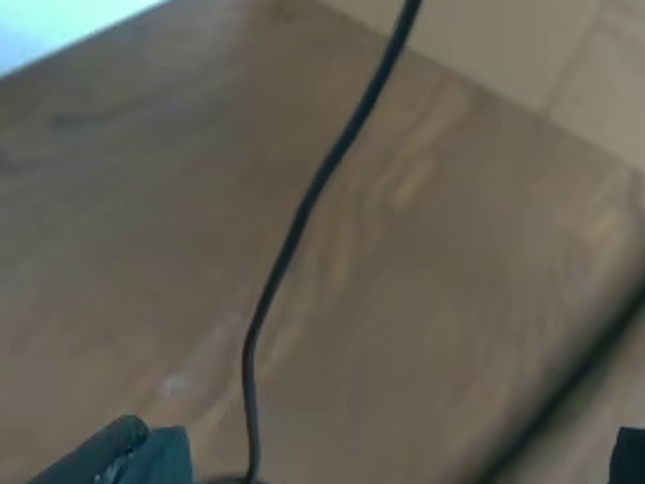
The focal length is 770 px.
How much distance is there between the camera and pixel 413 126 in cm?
79.9

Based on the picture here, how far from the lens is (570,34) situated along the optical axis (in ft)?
2.617

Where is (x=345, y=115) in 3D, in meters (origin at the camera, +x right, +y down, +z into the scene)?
(0.025, -0.130, 0.782)

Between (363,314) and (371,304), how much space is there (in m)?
0.011

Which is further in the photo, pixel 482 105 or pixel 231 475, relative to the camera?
pixel 482 105

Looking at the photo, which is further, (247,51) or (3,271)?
(247,51)

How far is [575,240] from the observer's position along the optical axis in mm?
729

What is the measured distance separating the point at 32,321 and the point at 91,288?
0.149 feet

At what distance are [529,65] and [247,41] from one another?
1.031ft

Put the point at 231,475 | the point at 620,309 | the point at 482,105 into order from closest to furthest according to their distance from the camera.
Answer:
1. the point at 231,475
2. the point at 620,309
3. the point at 482,105

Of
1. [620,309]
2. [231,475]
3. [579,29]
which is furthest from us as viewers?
[579,29]

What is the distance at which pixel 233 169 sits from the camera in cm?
68.4

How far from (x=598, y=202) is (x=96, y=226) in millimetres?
495

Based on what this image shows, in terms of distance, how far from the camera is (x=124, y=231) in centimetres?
60.7

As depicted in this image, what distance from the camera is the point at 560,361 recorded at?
61.7 cm

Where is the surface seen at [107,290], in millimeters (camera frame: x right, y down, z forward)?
(-149, 33, 565)

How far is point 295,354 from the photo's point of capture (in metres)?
0.564

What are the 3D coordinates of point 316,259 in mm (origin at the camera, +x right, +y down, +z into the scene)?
(-3, 14, 634)

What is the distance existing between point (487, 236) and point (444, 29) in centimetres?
29.1

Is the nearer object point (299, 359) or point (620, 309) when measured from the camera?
point (299, 359)

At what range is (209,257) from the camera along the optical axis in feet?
1.993

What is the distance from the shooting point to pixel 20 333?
0.525 metres

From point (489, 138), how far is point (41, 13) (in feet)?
1.486
